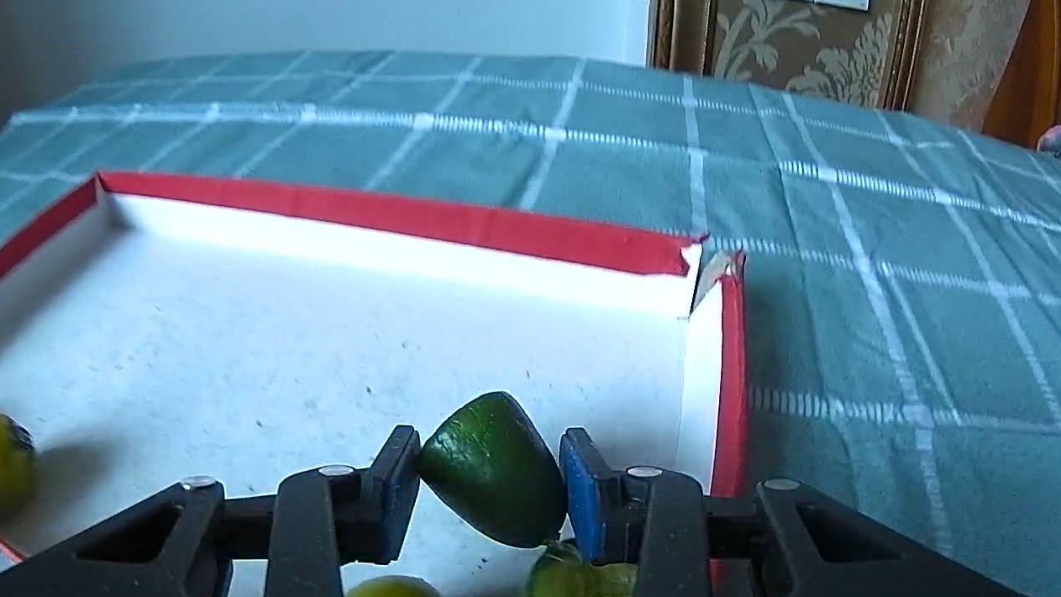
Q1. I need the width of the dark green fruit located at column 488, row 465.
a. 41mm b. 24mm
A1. b

